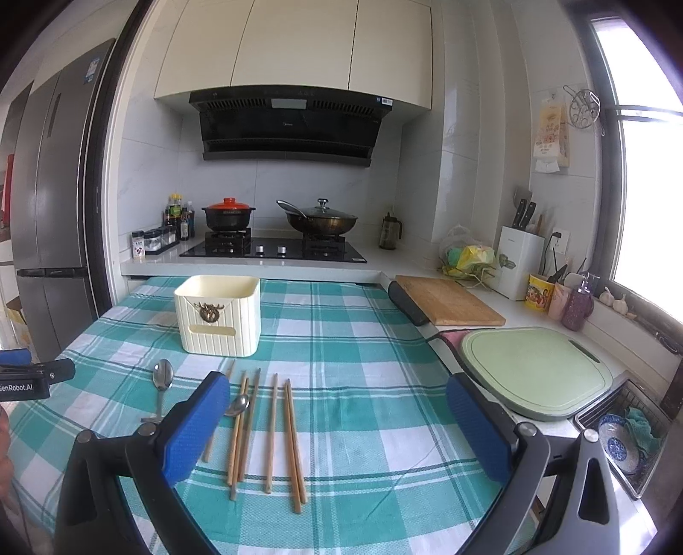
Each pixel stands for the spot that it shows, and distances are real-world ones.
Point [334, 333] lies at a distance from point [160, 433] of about 55.1 cm.
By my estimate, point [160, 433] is 6.3 cm from the camera.
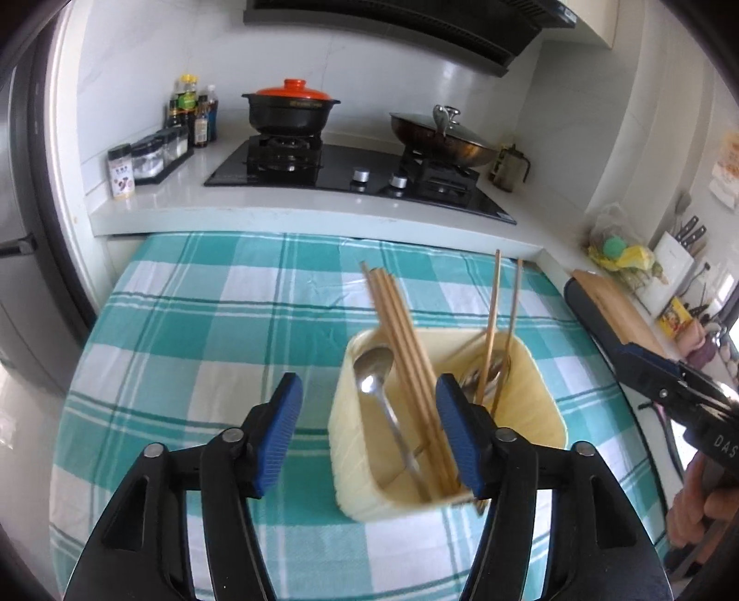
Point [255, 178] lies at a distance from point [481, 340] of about 52.0 cm.
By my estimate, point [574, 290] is 50.3 cm from the camera.
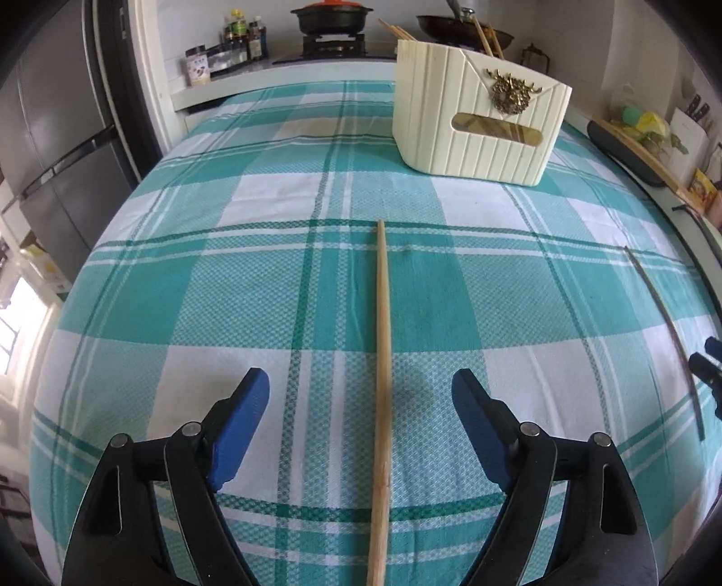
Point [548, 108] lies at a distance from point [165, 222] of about 36.2 cm.
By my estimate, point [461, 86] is 16.2 cm from the camera.
